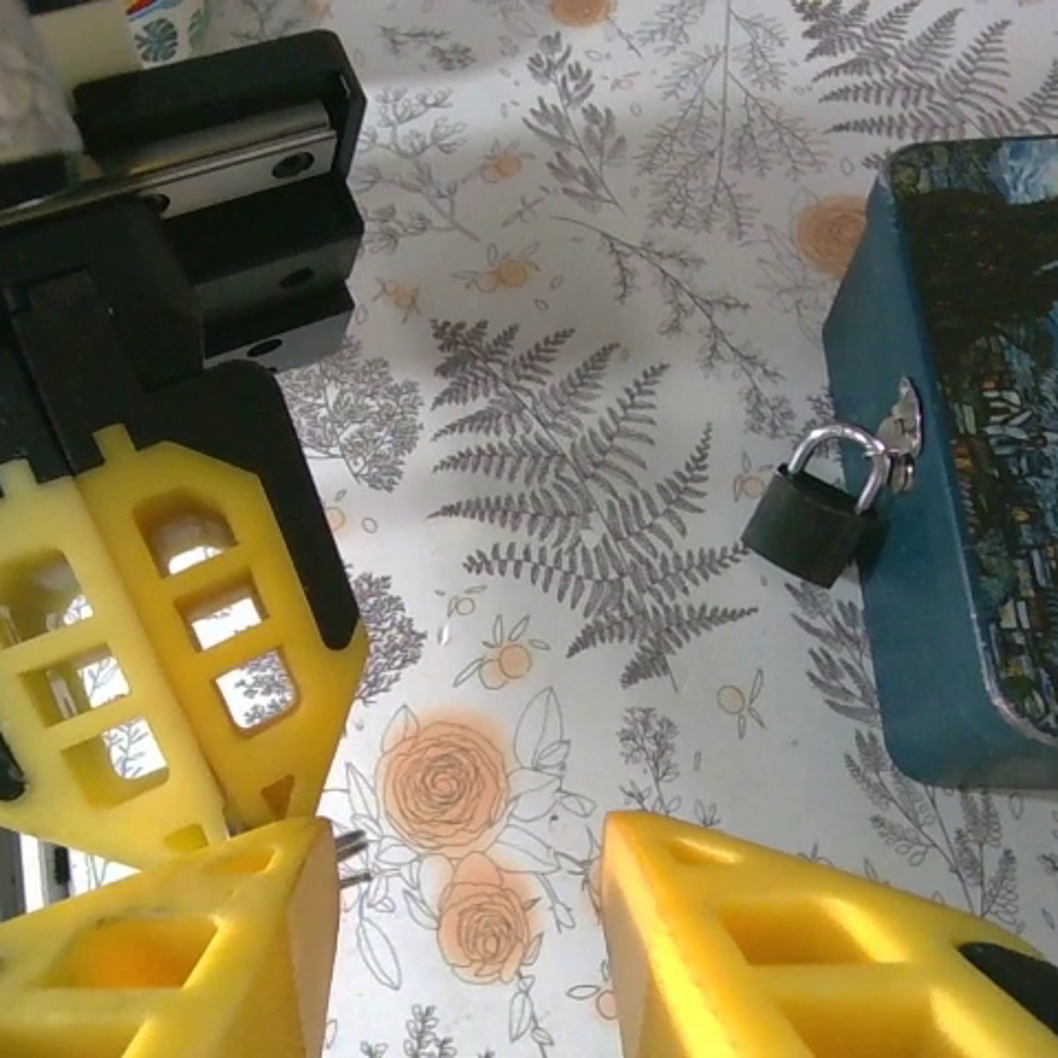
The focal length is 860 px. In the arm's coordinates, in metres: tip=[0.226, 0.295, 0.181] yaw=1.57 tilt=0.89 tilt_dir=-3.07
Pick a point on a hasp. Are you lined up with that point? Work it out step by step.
Hasp: pixel (902, 419)
Spot straight below the gripper: (516, 911)
Error right in the image ≈ 0.110 m
Error up in the image ≈ 0.115 m
Image right, in the arm's axes = (cos(yaw), sin(yaw)) = (cos(1.57), sin(1.57)) = (0.001, 1.000)
Image up, in the arm's axes = (-sin(yaw), cos(yaw)) = (-1.000, 0.001)
Move = error right × image right + error up × image up = 0.110 × (0.001, 1.000) + 0.115 × (-1.000, 0.001) = (-0.115, 0.110) m
Target = tip + move = (0.226, 0.295) + (-0.115, 0.110) = (0.111, 0.405) m
Length of the move = √((-0.115)² + 0.110²) = 0.159 m
Lined up (within 0.02 m)? 0.159 ≥ 0.02, so no
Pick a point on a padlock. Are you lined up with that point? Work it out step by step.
Padlock: pixel (823, 512)
Spot straight below the gripper: (516, 911)
Error right in the image ≈ 0.096 m
Error up in the image ≈ 0.105 m
Image right, in the arm's axes = (cos(yaw), sin(yaw)) = (cos(1.57), sin(1.57)) = (0.001, 1.000)
Image up, in the arm's axes = (-sin(yaw), cos(yaw)) = (-1.000, 0.001)
Move = error right × image right + error up × image up = 0.096 × (0.001, 1.000) + 0.105 × (-1.000, 0.001) = (-0.105, 0.096) m
Target = tip + move = (0.226, 0.295) + (-0.105, 0.096) = (0.121, 0.391) m
Length of the move = √((-0.105)² + 0.096²) = 0.142 m
Lined up (within 0.02 m)? 0.142 ≥ 0.02, so no
